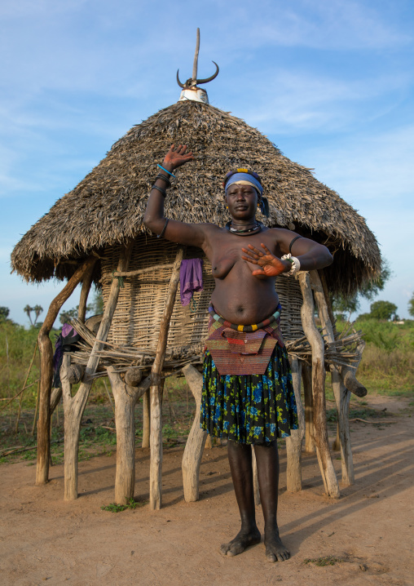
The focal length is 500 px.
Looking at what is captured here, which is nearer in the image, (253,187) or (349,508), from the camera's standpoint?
(253,187)

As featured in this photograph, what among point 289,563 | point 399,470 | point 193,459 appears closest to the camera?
point 289,563

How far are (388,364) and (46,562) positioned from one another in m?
11.2

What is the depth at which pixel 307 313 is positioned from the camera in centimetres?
465

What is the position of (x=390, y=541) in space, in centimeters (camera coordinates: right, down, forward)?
(119, 161, 325)

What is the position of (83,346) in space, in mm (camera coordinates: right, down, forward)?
(-1248, 540, 5066)

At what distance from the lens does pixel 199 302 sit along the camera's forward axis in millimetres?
4910

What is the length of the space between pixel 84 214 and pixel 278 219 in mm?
1858

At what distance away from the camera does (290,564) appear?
286cm

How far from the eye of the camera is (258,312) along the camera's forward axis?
2.99 metres

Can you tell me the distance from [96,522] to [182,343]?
5.72 ft

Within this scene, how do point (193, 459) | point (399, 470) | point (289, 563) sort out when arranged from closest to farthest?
point (289, 563) → point (193, 459) → point (399, 470)

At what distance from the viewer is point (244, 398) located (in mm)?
2977

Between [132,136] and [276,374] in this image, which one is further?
[132,136]

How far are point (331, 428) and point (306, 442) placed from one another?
4.60 feet

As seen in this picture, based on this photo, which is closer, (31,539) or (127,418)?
(31,539)

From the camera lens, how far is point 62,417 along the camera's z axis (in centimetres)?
878

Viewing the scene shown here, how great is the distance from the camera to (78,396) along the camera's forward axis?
467 centimetres

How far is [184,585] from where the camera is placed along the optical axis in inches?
107

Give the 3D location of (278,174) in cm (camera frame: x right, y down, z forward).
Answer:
(72, -119, 503)

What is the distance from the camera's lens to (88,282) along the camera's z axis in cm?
588

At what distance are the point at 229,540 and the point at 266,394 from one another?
113 centimetres

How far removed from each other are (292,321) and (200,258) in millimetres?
1195
